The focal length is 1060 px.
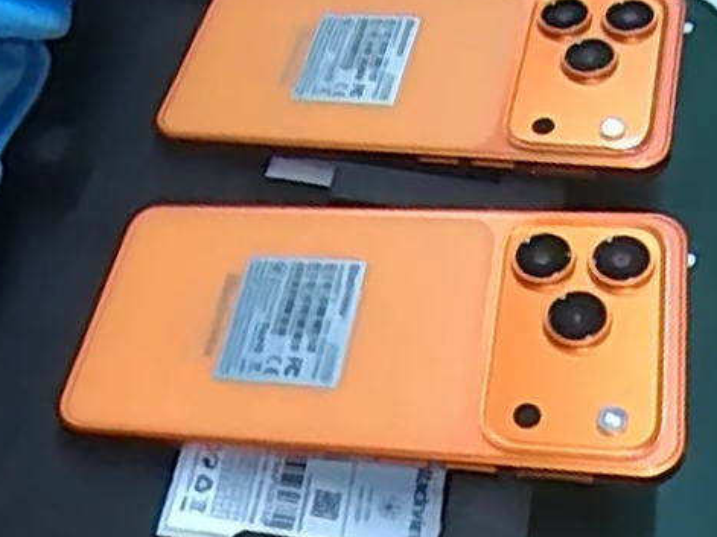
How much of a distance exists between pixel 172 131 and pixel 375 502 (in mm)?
138

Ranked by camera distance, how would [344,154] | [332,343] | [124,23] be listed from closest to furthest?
[332,343] < [344,154] < [124,23]

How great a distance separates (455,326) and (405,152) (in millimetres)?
63

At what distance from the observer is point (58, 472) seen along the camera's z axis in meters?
0.295

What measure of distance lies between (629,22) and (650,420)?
0.448 ft

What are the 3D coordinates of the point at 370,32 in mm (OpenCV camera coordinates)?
(4, -78, 348)

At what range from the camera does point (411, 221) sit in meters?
0.304

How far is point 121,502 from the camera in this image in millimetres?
290

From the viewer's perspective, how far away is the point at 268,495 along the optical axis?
28.8cm

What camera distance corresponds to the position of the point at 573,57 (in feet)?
1.057

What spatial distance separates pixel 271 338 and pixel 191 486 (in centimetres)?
4.4

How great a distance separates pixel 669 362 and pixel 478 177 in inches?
3.35

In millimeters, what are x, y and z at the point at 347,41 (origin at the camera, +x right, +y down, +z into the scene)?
(-4, -76, 351)

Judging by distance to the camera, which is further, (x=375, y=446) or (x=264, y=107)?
(x=264, y=107)

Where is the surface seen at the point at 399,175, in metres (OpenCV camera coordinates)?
(0.013, -0.028, 0.320)

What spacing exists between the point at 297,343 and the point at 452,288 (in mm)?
45

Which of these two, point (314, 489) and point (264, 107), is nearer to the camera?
point (314, 489)

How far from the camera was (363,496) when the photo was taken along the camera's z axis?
28.4 cm

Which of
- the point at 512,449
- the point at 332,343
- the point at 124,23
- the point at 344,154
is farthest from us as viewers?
the point at 124,23

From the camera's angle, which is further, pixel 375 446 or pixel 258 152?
pixel 258 152

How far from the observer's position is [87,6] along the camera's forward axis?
1.191 feet

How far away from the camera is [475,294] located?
0.936ft

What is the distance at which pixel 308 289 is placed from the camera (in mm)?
298
